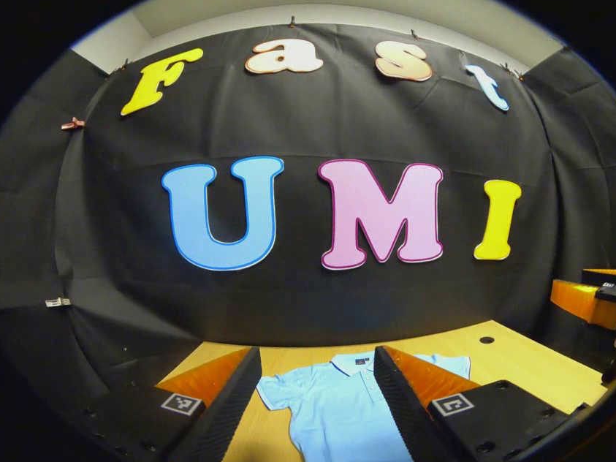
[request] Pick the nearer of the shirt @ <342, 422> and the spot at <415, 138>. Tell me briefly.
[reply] Looks like the shirt @ <342, 422>.
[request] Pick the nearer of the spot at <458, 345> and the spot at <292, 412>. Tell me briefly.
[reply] Looks like the spot at <292, 412>.
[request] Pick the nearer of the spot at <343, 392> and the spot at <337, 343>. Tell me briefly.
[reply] Looks like the spot at <343, 392>.
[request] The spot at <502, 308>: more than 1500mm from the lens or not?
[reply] nope
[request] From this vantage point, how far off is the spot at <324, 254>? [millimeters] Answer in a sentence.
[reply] The spot at <324, 254> sits about 593mm away.
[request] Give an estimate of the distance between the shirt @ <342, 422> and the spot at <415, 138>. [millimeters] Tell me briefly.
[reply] Close to 829mm.
